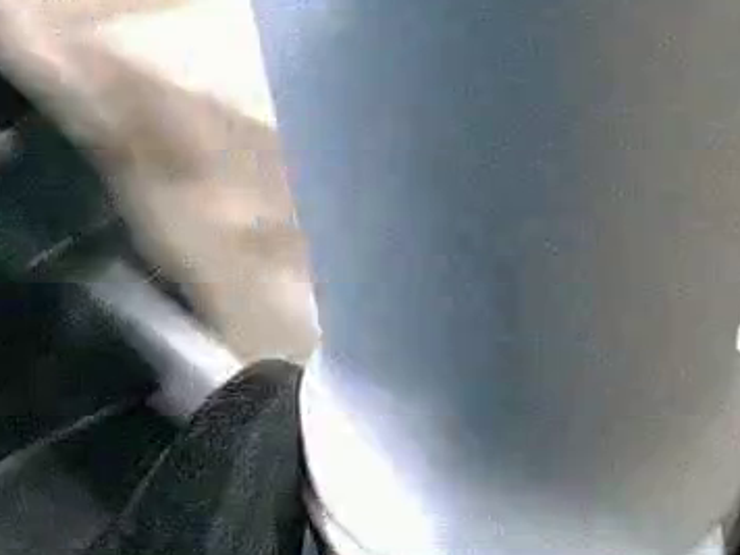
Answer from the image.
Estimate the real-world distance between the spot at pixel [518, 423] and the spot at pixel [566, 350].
Approx. 0.008 metres.
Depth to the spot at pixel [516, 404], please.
Approx. 0.063 metres.
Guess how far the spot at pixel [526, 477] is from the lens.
Approx. 0.068 metres.
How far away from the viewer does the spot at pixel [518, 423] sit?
Approx. 0.065 metres.
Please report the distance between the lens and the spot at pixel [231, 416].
Approx. 0.085 metres.
